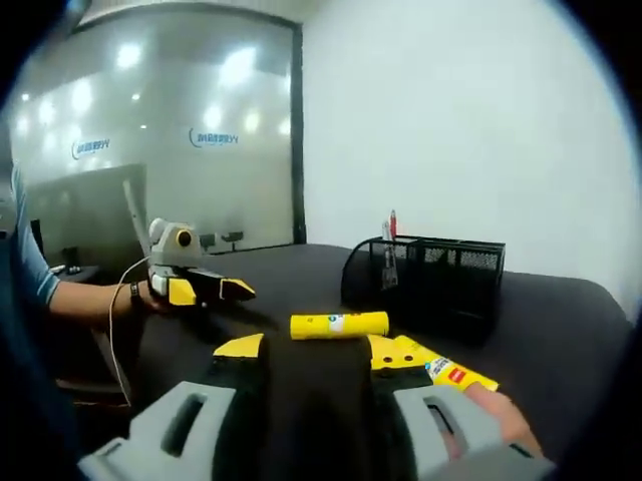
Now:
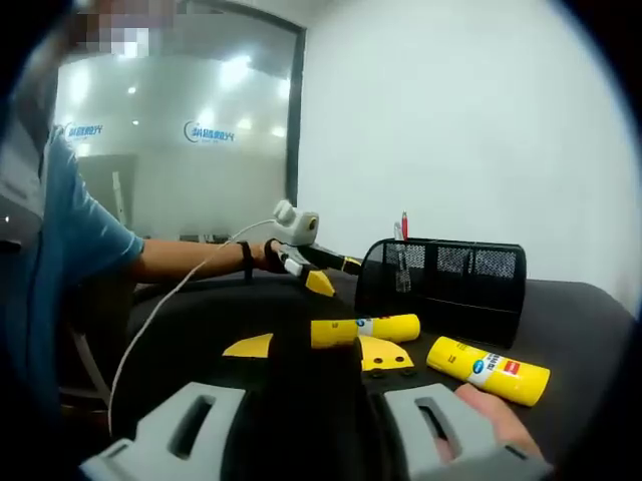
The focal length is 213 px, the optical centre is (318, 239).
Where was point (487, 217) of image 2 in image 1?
[484, 212]
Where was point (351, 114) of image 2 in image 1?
[350, 111]
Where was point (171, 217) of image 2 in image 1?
[182, 220]
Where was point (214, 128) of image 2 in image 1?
[218, 132]
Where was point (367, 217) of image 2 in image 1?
[369, 213]
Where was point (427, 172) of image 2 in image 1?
[424, 167]
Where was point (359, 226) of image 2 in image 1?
[361, 222]
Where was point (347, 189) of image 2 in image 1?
[349, 186]
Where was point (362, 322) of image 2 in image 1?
[334, 317]
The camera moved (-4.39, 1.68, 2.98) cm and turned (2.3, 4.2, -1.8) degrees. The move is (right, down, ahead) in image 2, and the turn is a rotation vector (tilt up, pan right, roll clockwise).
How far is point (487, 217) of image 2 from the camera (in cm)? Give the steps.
Match in image 1: (484, 212)
Lens distortion: too large to triangulate
Depth: about 43.3 cm
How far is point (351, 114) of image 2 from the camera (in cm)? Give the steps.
Match in image 1: (350, 111)
Lens distortion: too large to triangulate
Depth: about 75.2 cm
